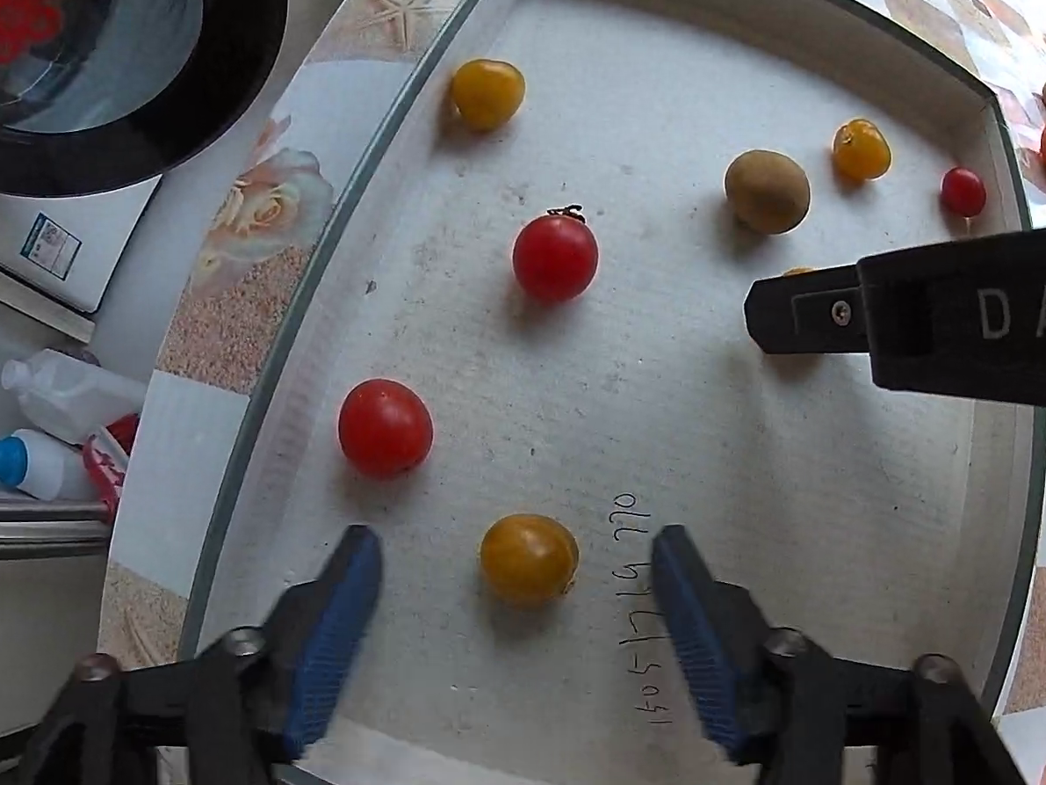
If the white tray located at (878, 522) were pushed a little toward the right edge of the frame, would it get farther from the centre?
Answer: yes
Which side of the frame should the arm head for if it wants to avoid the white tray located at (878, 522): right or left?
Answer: left
